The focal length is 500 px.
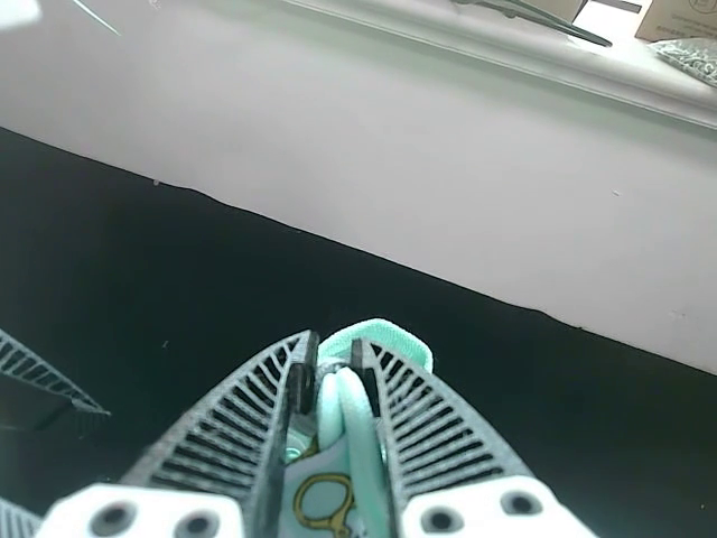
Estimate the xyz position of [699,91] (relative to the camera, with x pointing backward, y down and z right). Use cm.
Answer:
(-33.4, -11.8, 21.8)

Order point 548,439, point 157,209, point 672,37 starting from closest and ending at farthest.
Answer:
point 672,37 → point 548,439 → point 157,209

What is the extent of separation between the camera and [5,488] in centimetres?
33.0

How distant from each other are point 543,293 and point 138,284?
40.6cm

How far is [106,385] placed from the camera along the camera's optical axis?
0.399 m

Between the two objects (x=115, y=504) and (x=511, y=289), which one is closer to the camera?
(x=115, y=504)

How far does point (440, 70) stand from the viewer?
414 mm

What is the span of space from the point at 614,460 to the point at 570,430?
3.9cm

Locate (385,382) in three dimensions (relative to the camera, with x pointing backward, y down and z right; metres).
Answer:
(-0.119, 0.027, 0.004)

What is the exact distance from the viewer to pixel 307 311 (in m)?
0.495

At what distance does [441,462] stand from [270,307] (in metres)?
0.413

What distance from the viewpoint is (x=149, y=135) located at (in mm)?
568

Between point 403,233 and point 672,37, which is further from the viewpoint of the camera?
point 403,233

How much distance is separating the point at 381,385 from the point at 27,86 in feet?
2.153

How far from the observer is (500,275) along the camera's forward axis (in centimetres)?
53.4

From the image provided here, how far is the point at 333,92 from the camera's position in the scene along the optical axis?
1.522 feet

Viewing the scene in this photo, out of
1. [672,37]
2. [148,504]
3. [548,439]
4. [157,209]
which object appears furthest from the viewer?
[157,209]

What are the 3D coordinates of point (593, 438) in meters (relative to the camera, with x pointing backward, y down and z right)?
(-0.439, 0.146, 0.192)

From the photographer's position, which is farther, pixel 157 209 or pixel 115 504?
pixel 157 209

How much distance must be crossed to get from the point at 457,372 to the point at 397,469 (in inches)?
15.34

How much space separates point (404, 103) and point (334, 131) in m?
0.080

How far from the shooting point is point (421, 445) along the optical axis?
9.5cm

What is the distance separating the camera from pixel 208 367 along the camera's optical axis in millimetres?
428
